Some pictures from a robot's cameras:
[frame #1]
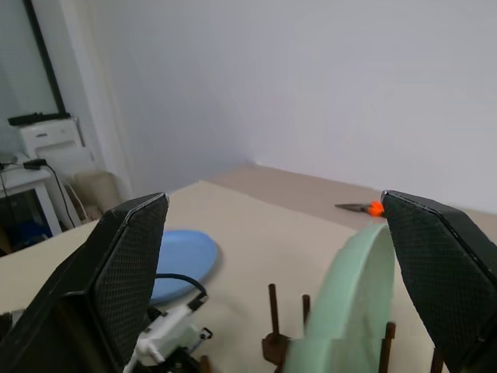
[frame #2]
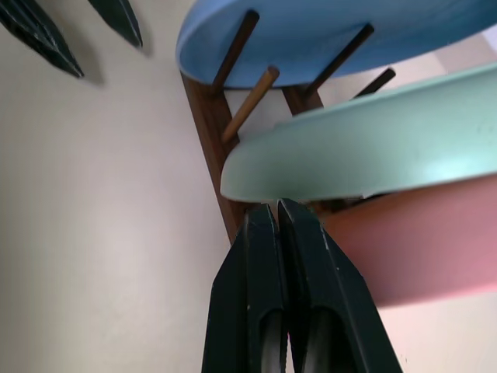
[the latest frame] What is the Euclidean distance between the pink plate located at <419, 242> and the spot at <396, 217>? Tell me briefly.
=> approx 0.9cm
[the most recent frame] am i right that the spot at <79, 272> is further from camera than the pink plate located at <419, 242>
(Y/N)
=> Y
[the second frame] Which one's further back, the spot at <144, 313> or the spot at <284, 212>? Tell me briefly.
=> It would be the spot at <144, 313>.
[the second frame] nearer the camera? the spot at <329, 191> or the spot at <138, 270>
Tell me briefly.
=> The spot at <329, 191> is closer to the camera.
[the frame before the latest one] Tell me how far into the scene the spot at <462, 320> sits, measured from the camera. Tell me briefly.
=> Approximately 6.5cm.
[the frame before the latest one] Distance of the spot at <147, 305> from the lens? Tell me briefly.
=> The spot at <147, 305> sits about 8.0cm away.
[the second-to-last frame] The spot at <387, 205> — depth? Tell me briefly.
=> About 9.9cm.
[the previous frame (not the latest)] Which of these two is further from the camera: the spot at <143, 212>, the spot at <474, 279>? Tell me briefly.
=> The spot at <143, 212> is the farther one.
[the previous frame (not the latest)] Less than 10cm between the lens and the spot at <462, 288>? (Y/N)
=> Y
